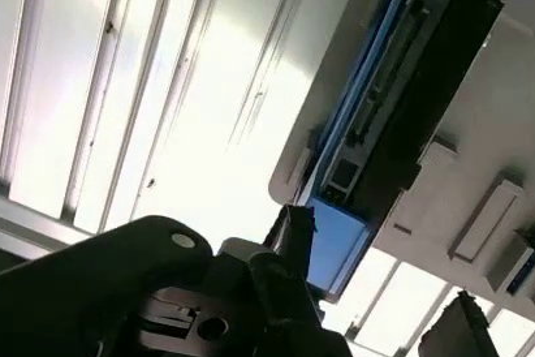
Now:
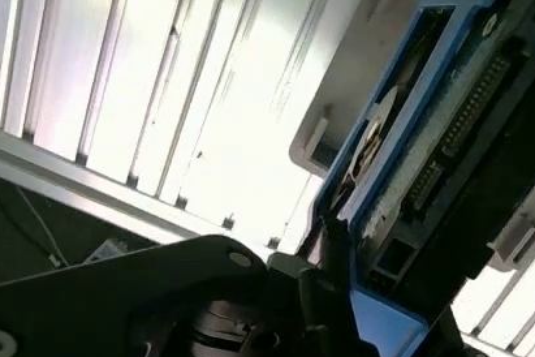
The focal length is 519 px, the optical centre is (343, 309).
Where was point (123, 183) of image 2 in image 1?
[56, 218]
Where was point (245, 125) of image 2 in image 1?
[205, 148]
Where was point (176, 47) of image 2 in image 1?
[115, 50]
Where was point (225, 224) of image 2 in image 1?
hidden
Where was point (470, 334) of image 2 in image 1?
out of view
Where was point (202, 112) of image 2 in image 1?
[150, 132]
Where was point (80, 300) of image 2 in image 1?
on the gripper
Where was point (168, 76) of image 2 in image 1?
[105, 86]
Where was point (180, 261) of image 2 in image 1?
on the gripper
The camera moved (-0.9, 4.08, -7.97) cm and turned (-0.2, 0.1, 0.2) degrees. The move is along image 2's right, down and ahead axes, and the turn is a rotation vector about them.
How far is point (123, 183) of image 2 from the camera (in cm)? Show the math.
Match in image 1: (56, 218)
Lens distortion: small
Without the rotation = (56, 218) rotated by (0.2, -0.1, -0.2) degrees = (54, 217)
Parallax in x = 54 - 123 = -69 px
Pixels from centre = 54 - 343 = -289 px
Depth = (focal length × move right - pixels from centre × move ahead) / parallax = (519 × (-0.9) - (-289) × (-7.97)) / (-69) = (-467.1 - 2303.33) / (-69) = -2770.43 / (-69) = 40.2 cm
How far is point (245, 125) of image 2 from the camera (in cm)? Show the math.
Match in image 1: (205, 148)
Lens distortion: small
Without the rotation = (205, 148) rotated by (0.2, -0.1, -0.2) degrees = (203, 146)
Parallax in x = 203 - 245 = -42 px
Pixels from centre = 203 - 343 = -140 px
Depth = (focal length × move right - pixels from centre × move ahead) / parallax = (519 × (-0.9) - (-140) × (-7.97)) / (-42) = (-467.1 - 1115.8) / (-42) = -1582.9 / (-42) = 37.7 cm
